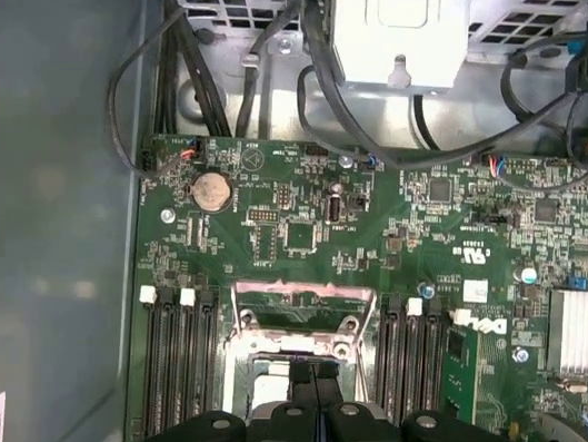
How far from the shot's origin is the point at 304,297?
239 millimetres

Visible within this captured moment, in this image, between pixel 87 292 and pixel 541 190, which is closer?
pixel 87 292

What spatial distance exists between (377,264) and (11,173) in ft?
0.57

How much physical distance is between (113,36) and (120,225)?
0.09 m

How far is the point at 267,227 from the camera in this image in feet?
0.78

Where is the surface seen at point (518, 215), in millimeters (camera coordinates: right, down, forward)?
(121, -3, 238)

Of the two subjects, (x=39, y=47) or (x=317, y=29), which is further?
(x=317, y=29)

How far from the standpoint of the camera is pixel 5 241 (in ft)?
0.43

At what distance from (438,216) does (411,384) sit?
91 mm

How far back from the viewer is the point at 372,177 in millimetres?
239

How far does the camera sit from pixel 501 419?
241 mm

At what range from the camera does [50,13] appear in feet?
0.47

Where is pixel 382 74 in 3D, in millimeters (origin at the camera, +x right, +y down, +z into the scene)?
(32, -52, 156)

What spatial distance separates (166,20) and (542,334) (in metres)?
0.26

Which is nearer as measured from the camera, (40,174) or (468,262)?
(40,174)

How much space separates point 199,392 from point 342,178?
13.8cm

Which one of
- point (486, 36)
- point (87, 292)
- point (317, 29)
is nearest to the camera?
point (317, 29)

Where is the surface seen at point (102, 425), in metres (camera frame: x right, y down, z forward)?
(-0.093, 0.100, 0.214)

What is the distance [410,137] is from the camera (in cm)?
25.1

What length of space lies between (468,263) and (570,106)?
0.334 feet

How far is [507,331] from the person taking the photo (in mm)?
240

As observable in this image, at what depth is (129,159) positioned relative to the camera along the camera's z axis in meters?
0.21

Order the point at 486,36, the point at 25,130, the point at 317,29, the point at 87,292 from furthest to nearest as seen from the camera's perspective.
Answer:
the point at 486,36 > the point at 87,292 > the point at 317,29 > the point at 25,130
